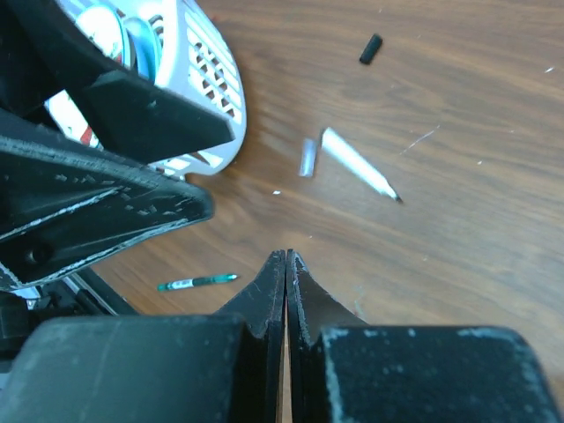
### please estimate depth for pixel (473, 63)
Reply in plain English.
From the viewpoint of this photo, pixel (473, 63) is 33.0 centimeters away.

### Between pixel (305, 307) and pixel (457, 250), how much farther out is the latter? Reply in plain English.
The camera's distance to pixel (457, 250) is greater than its distance to pixel (305, 307) by 22.5 centimeters.

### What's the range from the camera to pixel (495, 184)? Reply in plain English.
The z-distance from the camera to pixel (495, 184) is 30.6 centimeters.

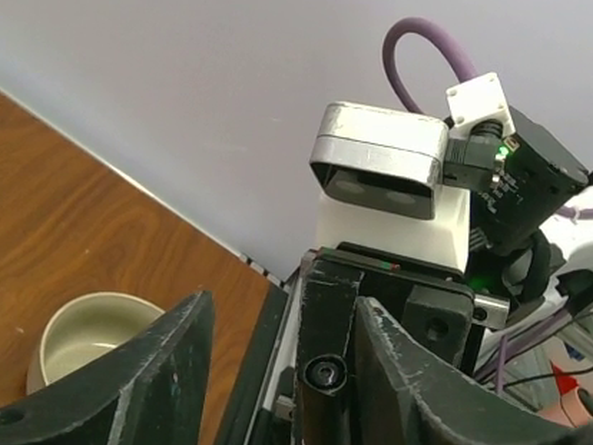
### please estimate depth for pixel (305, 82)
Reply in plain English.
From the viewpoint of this photo, pixel (305, 82) is 69.5 centimeters away.

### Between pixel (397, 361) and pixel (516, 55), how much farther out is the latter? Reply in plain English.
The camera's distance to pixel (516, 55) is greater than its distance to pixel (397, 361) by 52.7 centimeters.

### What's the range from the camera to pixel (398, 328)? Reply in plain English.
The z-distance from the camera to pixel (398, 328) is 11.4 centimeters.

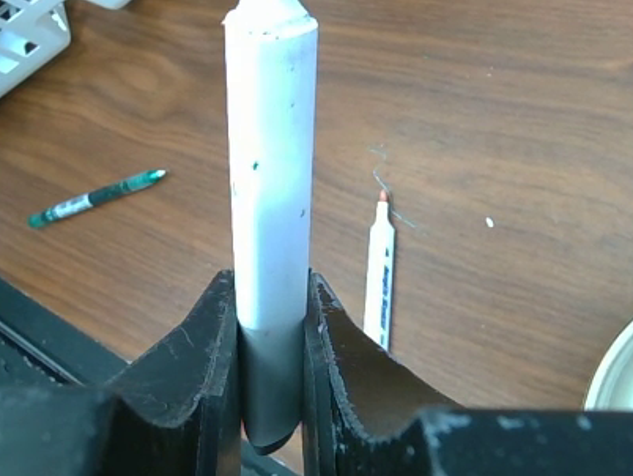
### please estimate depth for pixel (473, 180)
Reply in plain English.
From the viewpoint of this photo, pixel (473, 180) is 32.1 centimeters away.

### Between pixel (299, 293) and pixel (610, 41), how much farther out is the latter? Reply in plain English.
The camera's distance to pixel (610, 41) is greater than its distance to pixel (299, 293) by 19.5 centimeters.

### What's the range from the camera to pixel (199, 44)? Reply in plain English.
The z-distance from the camera to pixel (199, 44) is 40.5 centimeters.

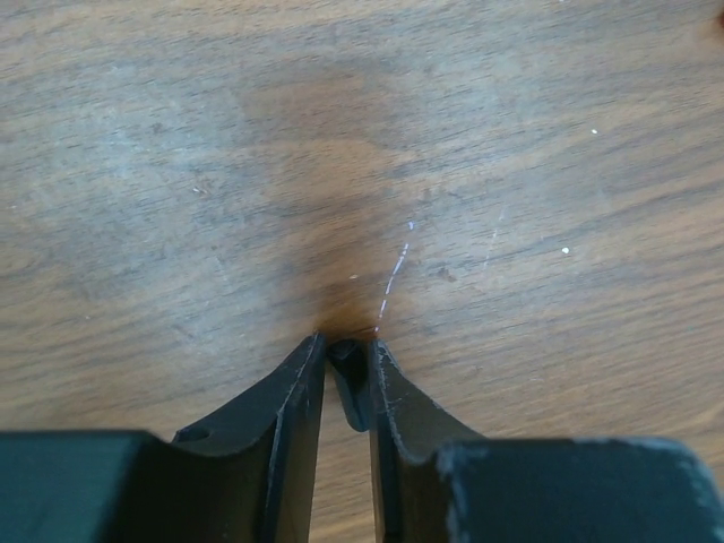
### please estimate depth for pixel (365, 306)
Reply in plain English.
From the viewpoint of this photo, pixel (365, 306) is 14.8 centimeters away.

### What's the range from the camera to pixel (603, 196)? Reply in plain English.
The z-distance from the camera to pixel (603, 196) is 14.0 centimeters.

